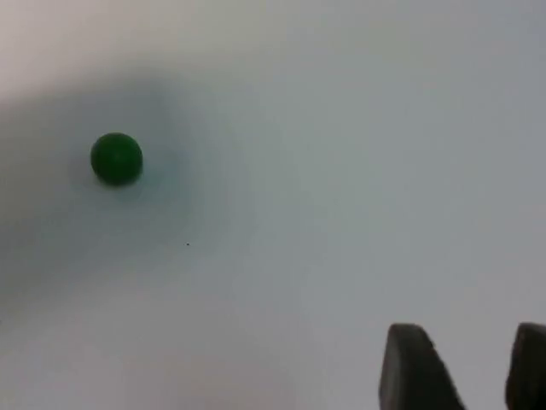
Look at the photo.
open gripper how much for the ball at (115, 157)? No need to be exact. 0.04 m.
